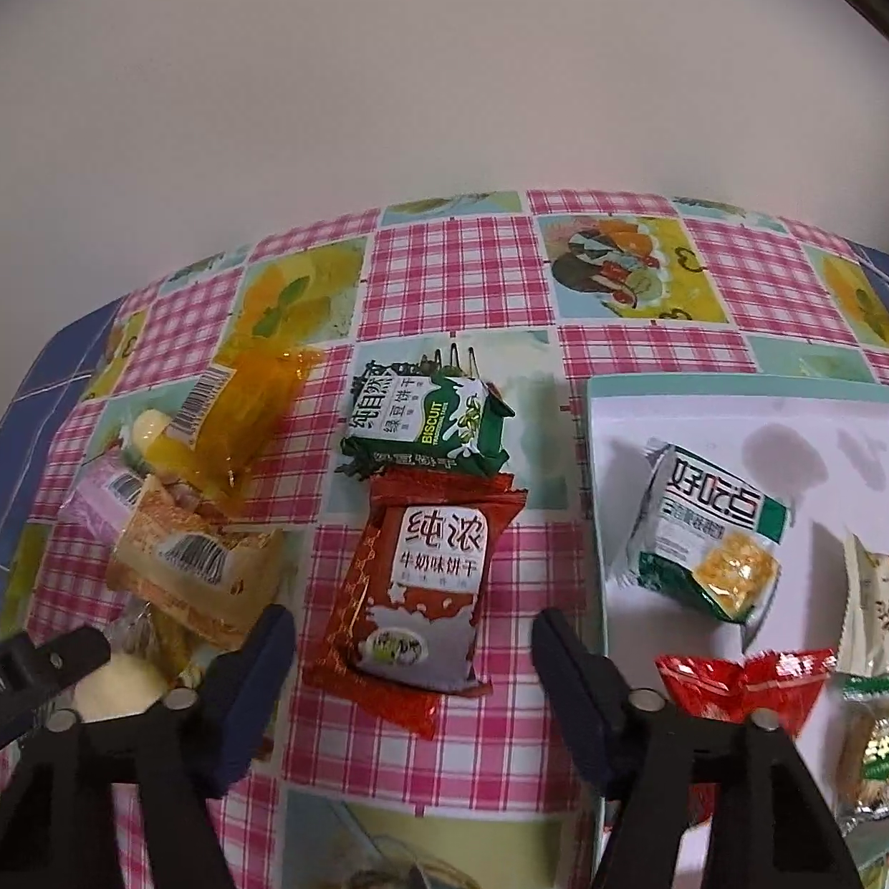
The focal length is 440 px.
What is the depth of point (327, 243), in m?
0.315
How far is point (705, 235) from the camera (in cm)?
23.2
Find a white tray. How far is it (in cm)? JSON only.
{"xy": [772, 425], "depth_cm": 16.7}
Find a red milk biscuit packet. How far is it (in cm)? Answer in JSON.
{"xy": [398, 647], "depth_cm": 13.8}
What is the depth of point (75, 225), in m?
0.332
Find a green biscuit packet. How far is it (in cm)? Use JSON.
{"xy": [414, 415], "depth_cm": 19.0}
